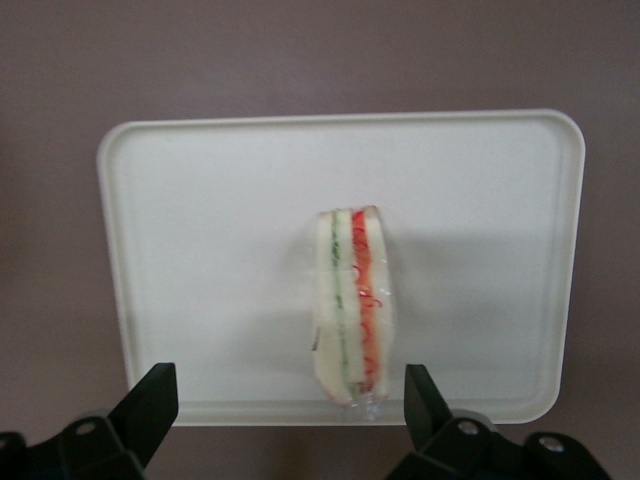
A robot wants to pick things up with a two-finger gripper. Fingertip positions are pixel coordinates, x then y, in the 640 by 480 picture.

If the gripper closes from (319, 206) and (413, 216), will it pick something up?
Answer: No

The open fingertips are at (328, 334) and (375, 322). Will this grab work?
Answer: No

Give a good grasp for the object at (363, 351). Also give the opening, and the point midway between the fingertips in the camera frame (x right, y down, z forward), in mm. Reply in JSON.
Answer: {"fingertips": [[300, 300], [405, 301]], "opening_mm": 74, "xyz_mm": [21, 39, 272]}

